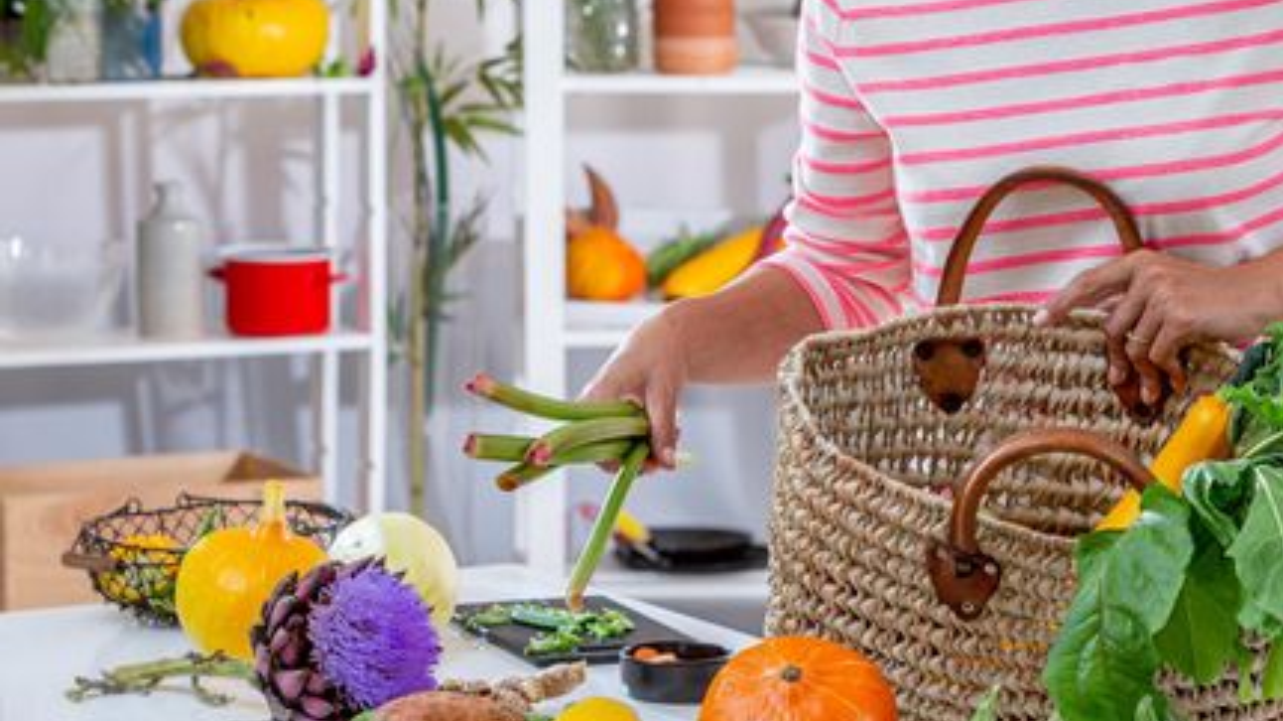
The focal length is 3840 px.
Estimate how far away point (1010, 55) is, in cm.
351.7
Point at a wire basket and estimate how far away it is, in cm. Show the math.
Position in the image: (165, 543)
Edges: (66, 564), (349, 513)
Size in pixels = √((349 − 66)² + (564 − 513)²) = 288 px
Real size ≈ 26.0 cm
Distance = focal length × real size ÷ size in pixels = 3840 × 26.0 ÷ 288 = 346.7 cm
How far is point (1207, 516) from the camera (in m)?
2.539
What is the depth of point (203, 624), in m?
3.204
